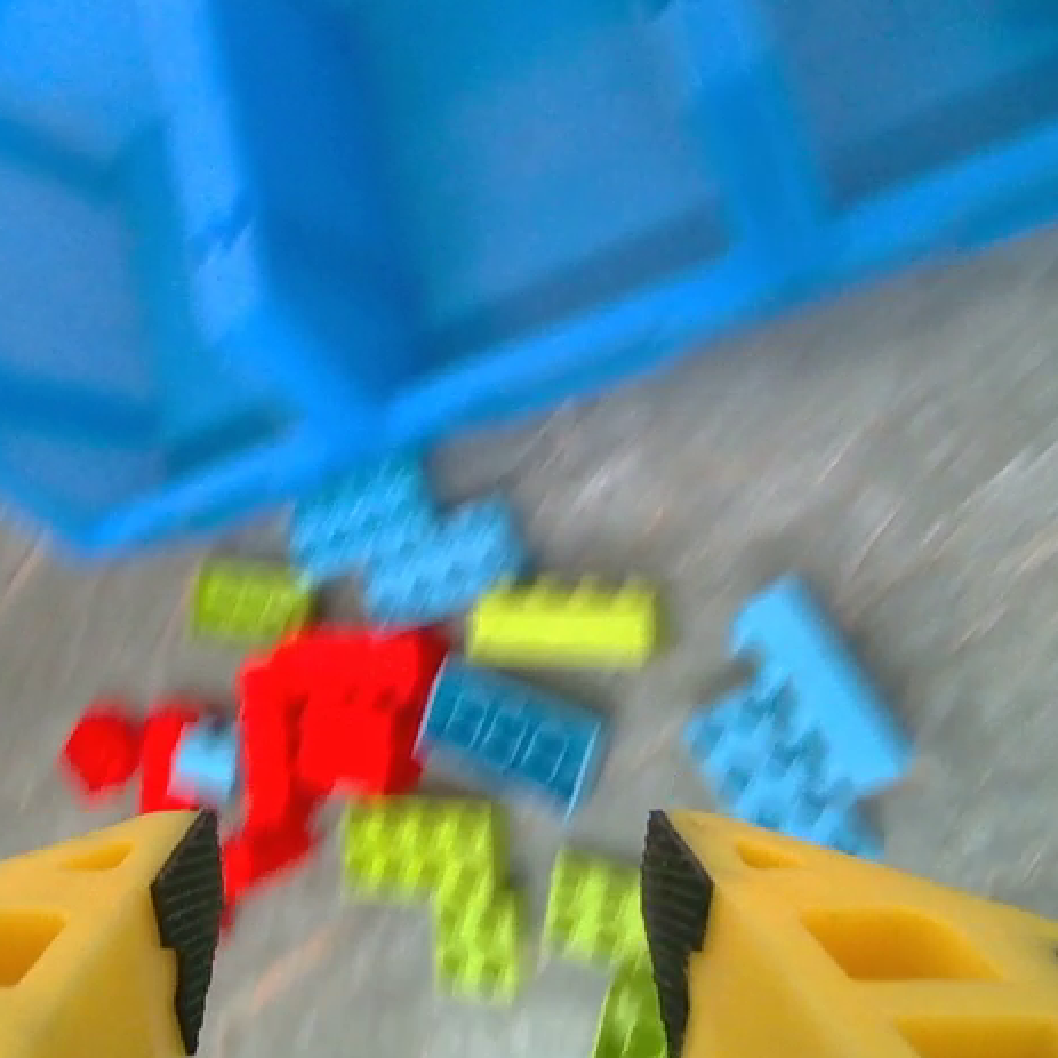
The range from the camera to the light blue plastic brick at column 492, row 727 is 32.4 cm.
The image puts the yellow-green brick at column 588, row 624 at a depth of 30.0 cm.
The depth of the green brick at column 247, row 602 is 39.3 cm.
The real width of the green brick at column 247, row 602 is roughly 3.5 cm.
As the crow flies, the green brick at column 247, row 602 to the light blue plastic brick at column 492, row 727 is 13.0 cm.
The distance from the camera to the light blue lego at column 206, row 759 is 37.3 cm.
